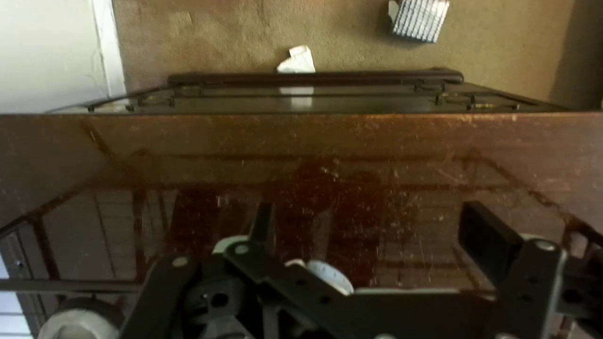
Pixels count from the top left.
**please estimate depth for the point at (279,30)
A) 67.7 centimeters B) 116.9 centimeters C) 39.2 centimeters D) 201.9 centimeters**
B)

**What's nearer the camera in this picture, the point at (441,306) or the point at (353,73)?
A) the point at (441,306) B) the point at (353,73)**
A)

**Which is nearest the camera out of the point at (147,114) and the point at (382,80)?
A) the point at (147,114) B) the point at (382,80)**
A)

